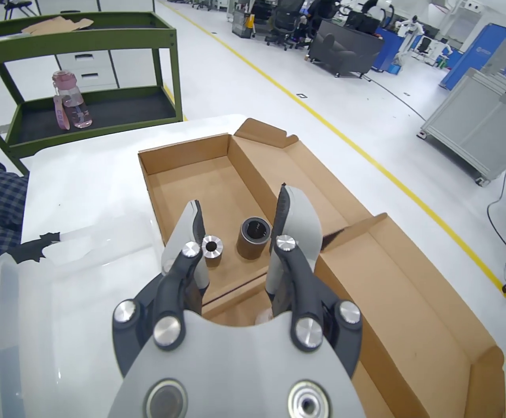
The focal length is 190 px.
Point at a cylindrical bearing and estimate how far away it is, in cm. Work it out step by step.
Pixel: (255, 231)
Edge pixels: (242, 257), (262, 218)
Apparent span = sqrt((262 - 242)^2 + (257 - 218)^2) = 44 px
Real span ≈ 8.1 cm
Depth = focal length * real span / apparent span = 190 * 8.1 / 44 = 35.0 cm
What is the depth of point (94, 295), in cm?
29.0
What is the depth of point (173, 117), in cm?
81.1
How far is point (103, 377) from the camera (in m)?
0.23
